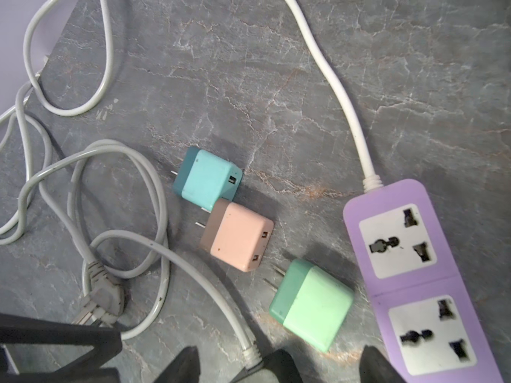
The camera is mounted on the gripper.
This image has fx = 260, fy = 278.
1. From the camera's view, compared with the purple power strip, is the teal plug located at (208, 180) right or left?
left
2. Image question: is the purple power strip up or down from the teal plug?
down
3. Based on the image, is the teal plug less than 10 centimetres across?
yes
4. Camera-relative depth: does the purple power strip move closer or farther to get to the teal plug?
farther
